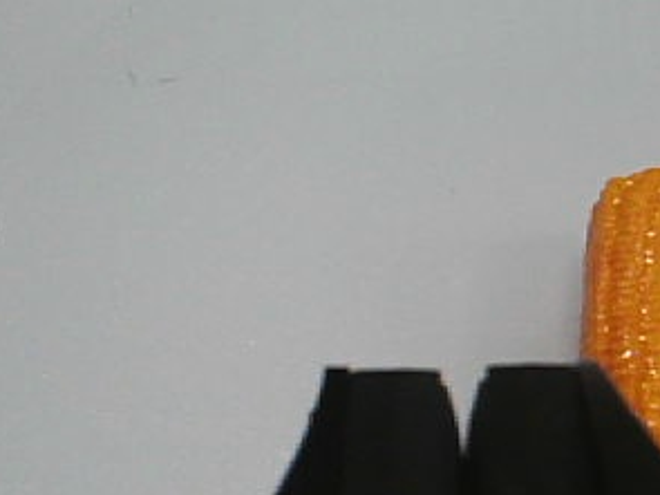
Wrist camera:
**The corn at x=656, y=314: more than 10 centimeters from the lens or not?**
Yes.

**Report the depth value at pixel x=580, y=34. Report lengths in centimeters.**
About 55.6 centimeters.

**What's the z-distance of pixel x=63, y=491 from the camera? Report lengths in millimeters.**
About 346 millimeters.

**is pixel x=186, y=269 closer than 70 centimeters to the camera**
Yes.

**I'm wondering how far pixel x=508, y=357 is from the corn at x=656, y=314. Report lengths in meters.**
About 0.066 meters.

